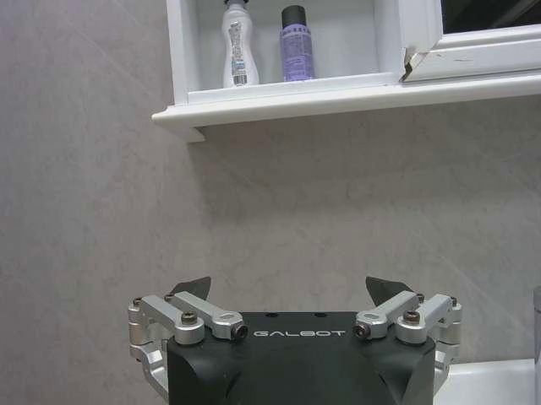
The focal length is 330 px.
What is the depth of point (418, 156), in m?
0.50
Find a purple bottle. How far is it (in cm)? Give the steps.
Pixel: (296, 37)
Edge pixels: (280, 44), (311, 41)
Span in pixels = √((311 − 280)² + (44 − 41)²) = 31 px
Real span ≈ 4.2 cm
Distance from the camera = focal length × real span ÷ span in pixels = 330 × 4.2 ÷ 31 = 44.7 cm
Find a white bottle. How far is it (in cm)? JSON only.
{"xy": [241, 71], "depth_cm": 44.6}
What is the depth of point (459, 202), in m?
0.49
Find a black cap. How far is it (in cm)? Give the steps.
Pixel: (293, 14)
Edge pixels: (281, 17), (305, 14)
Span in pixels = √((305 − 281)² + (17 − 14)²) = 24 px
Real span ≈ 3.3 cm
Distance from the camera = focal length × real span ÷ span in pixels = 330 × 3.3 ÷ 24 = 45.4 cm
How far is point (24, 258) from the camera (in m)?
0.54
